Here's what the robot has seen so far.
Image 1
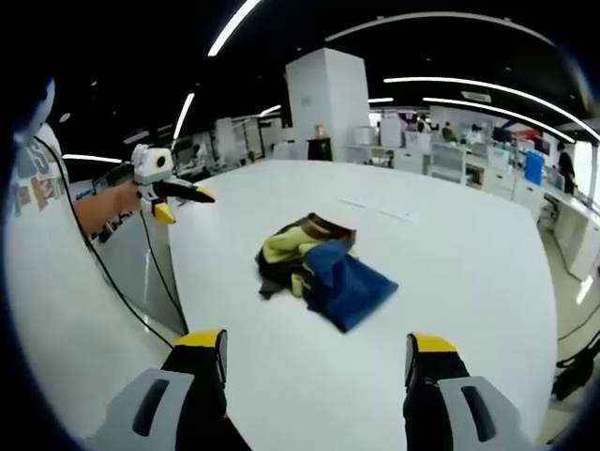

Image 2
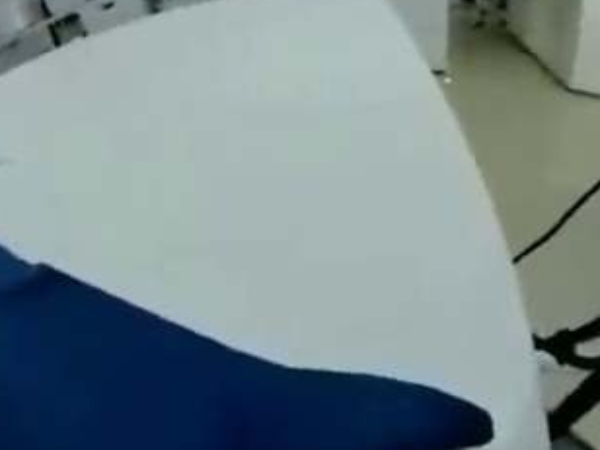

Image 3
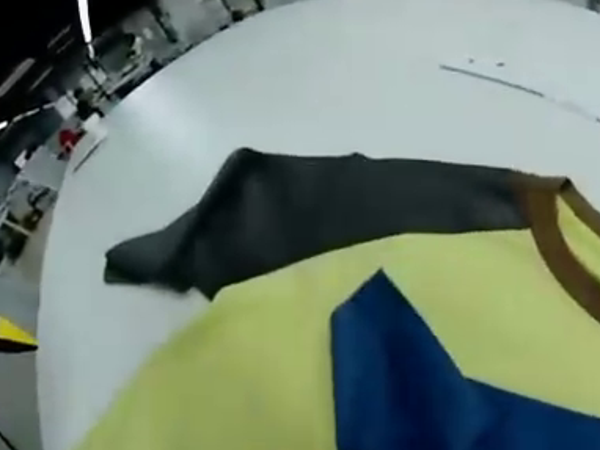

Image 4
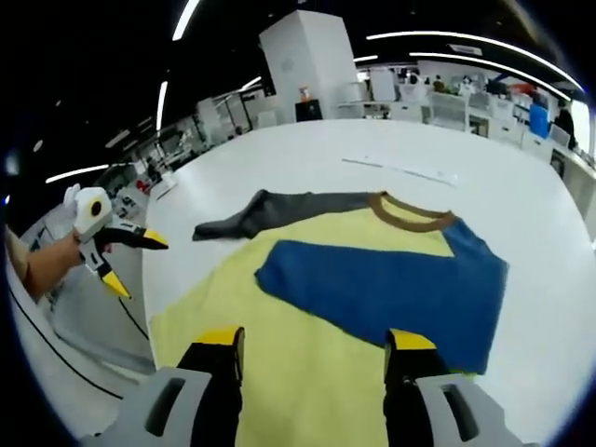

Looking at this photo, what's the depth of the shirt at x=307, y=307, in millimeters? about 194 mm
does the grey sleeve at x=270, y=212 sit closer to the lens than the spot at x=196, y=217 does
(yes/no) yes
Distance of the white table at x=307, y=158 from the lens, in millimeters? about 534 mm
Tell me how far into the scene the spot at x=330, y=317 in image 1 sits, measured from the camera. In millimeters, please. about 272 mm
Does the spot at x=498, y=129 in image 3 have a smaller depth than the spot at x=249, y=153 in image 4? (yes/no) yes
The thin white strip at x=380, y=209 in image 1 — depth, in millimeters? about 578 mm
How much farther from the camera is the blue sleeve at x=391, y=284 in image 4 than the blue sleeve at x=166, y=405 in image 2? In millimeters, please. 37 mm
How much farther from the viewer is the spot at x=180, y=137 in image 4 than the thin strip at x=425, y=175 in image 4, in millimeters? about 3731 mm
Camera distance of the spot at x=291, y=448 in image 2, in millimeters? about 115 mm
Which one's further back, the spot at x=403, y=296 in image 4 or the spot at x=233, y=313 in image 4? the spot at x=233, y=313 in image 4
